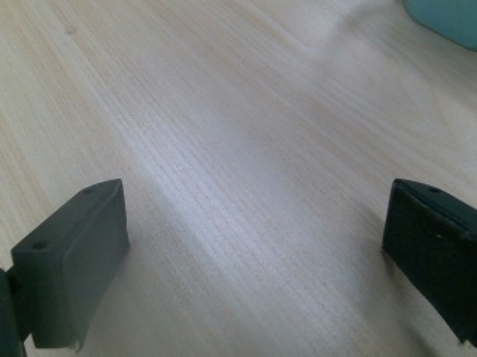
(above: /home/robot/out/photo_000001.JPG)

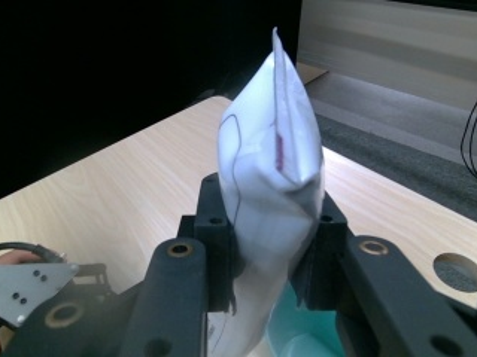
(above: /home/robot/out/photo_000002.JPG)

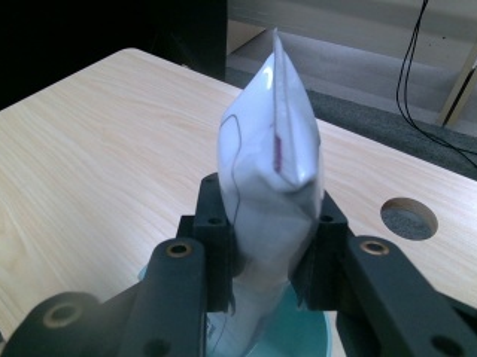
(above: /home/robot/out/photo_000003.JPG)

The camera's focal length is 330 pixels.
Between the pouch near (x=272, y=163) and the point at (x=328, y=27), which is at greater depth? the point at (x=328, y=27)
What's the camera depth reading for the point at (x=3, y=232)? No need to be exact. 33 cm
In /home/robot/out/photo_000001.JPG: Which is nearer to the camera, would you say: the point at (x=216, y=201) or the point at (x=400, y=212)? the point at (x=400, y=212)
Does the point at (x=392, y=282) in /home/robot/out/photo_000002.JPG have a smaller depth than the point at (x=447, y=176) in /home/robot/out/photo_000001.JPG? yes
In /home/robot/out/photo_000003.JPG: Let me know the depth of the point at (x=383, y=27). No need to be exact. 127 cm
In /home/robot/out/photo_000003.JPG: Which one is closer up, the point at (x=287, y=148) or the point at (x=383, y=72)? the point at (x=287, y=148)
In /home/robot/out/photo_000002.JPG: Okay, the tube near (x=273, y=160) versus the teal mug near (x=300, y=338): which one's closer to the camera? the tube
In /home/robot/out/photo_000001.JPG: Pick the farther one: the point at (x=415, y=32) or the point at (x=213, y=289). the point at (x=415, y=32)
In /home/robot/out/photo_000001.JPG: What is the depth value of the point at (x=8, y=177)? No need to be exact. 11 cm
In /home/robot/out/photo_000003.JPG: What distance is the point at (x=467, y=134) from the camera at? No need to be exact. 135 cm
